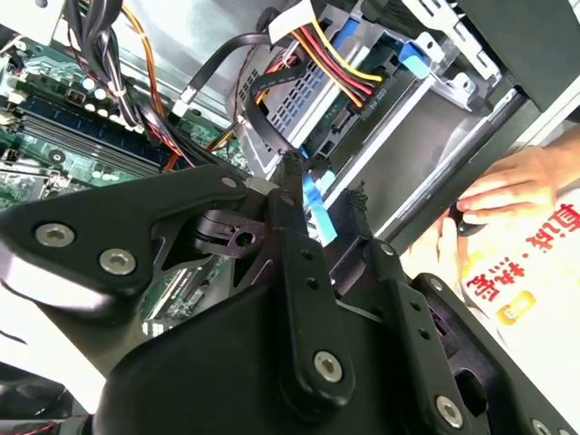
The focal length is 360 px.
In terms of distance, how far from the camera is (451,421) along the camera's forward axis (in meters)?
0.06

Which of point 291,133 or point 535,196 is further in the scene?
point 535,196

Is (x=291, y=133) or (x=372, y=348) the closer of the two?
(x=372, y=348)

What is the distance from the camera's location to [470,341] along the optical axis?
9.8 centimetres

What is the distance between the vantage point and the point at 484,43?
168 mm

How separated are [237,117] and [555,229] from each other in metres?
0.65

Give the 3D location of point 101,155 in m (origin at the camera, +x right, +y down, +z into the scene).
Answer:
(-0.150, -0.048, 0.287)

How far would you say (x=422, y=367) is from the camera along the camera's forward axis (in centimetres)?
7.2

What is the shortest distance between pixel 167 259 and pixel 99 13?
133 mm

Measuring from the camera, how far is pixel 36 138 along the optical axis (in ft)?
0.88

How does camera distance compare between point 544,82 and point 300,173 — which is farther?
point 544,82

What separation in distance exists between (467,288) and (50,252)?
2.483ft

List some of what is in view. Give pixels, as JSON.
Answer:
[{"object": "blue flat wire", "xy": [317, 213]}]

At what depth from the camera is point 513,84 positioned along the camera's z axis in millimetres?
188

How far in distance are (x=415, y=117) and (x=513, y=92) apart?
0.250 feet

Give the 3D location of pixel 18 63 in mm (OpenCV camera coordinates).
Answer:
(-184, -104, 243)

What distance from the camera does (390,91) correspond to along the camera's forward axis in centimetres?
18.7

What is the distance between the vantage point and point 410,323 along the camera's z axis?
0.08m
